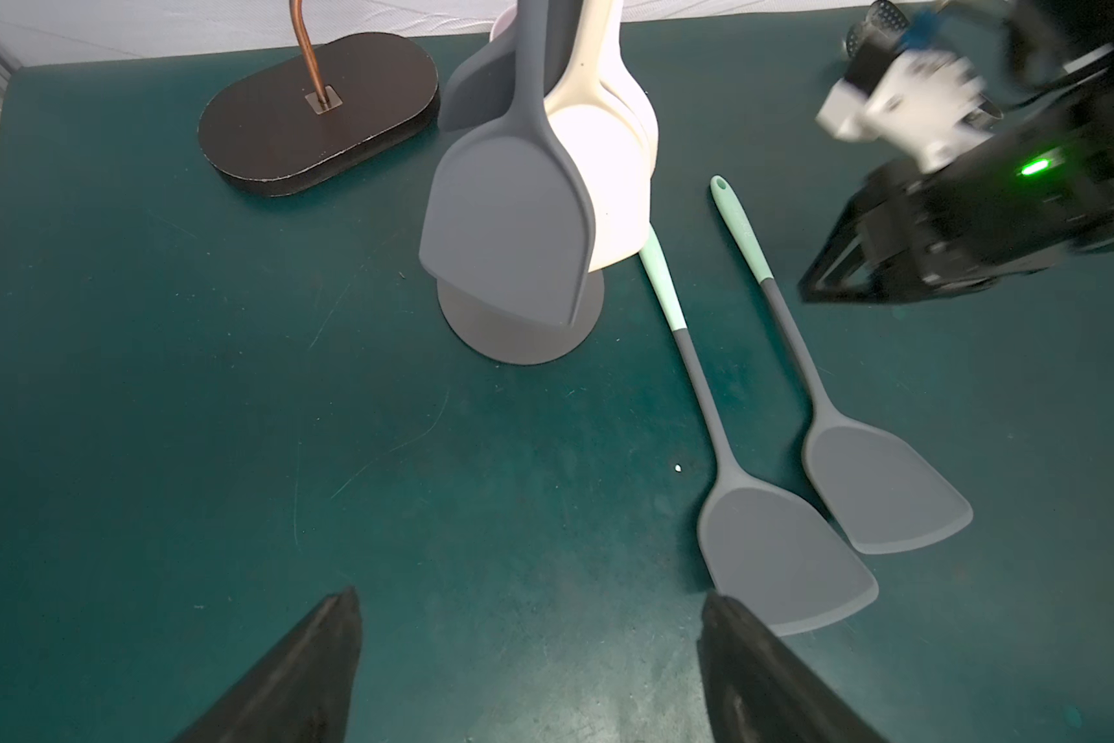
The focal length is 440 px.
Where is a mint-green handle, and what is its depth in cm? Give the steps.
Pixel: (724, 196)
Opposite edges: (714, 176), (765, 279)
Span in the image = √((765 − 714)² + (279 − 176)²) = 115 px
Real span ≈ 10.9 cm
Distance = focal length × real span ÷ span in the image = 440 × 10.9 ÷ 115 = 41.7 cm
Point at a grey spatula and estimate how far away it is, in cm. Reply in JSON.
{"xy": [893, 504], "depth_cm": 29.4}
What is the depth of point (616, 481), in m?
0.32
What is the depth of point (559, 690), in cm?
26.9
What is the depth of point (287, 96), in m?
0.39
